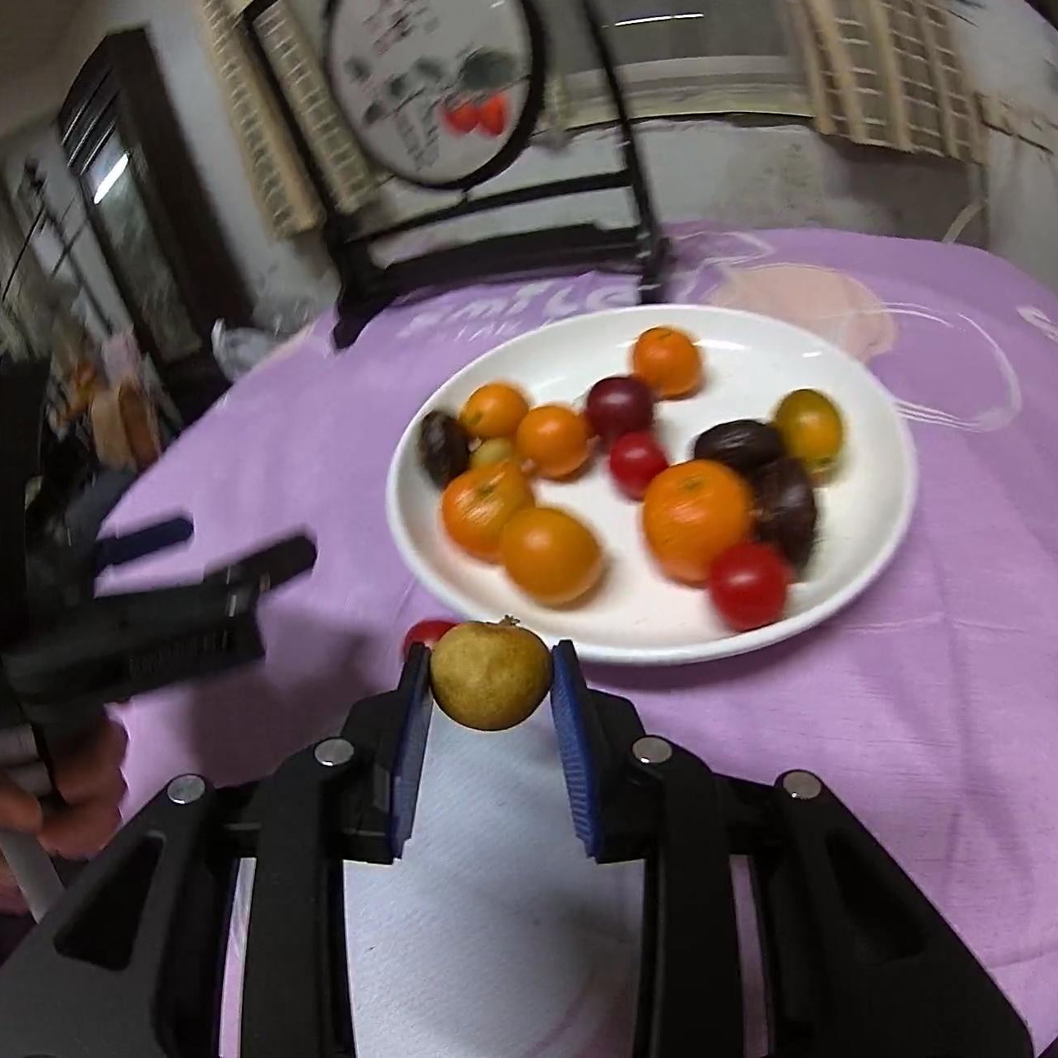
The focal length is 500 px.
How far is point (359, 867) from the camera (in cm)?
15.1
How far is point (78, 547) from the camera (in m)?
0.162
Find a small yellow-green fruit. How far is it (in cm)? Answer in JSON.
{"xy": [492, 676], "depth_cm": 10.8}
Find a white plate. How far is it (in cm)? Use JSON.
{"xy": [664, 649], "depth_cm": 14.1}
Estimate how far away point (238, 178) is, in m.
1.096
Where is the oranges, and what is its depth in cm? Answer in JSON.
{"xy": [549, 556], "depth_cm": 17.7}
